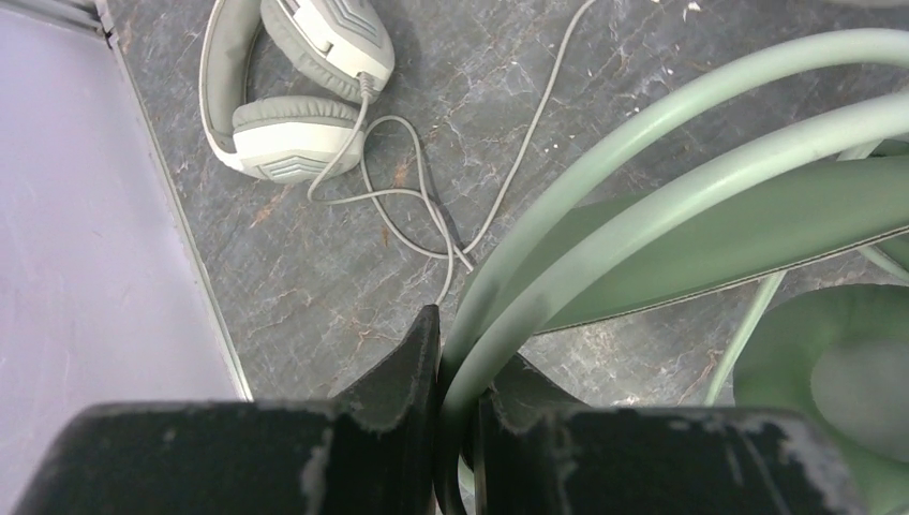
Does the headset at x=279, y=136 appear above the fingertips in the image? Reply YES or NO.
YES.
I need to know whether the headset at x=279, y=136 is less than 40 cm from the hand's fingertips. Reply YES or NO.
YES
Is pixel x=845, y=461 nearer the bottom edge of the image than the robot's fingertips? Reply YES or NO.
YES.
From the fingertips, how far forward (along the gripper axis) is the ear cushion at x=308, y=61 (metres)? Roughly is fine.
The forward offset of the ear cushion at x=308, y=61 from the gripper's fingertips along the approach axis is 0.23 m.
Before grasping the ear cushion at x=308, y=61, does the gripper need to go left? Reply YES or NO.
YES
